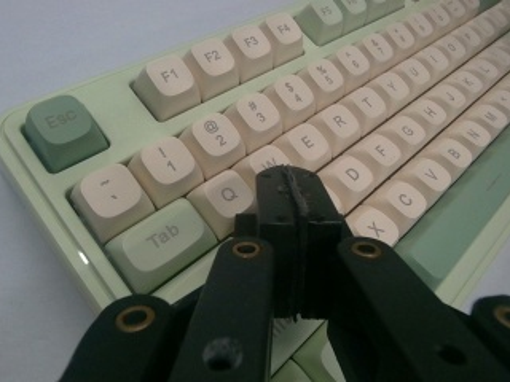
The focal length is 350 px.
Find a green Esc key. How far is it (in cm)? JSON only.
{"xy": [61, 131], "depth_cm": 9.9}
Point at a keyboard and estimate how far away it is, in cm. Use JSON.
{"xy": [413, 99], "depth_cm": 15.7}
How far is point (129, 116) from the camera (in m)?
0.117
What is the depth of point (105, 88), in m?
0.120
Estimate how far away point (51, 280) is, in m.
0.115
